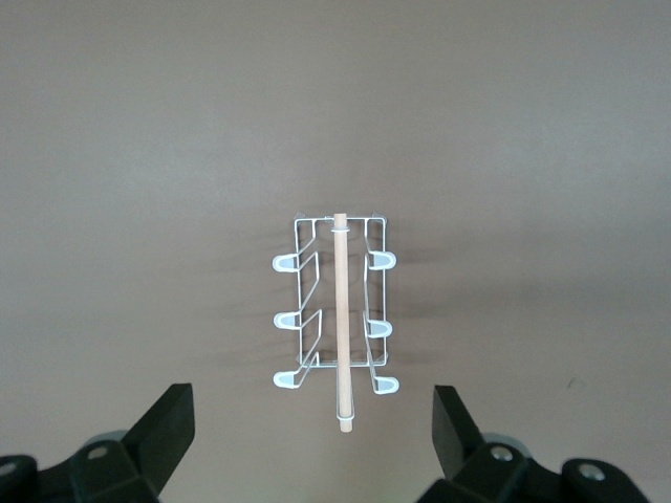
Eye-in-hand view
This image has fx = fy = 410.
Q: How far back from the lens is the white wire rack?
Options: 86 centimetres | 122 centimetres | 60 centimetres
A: 60 centimetres
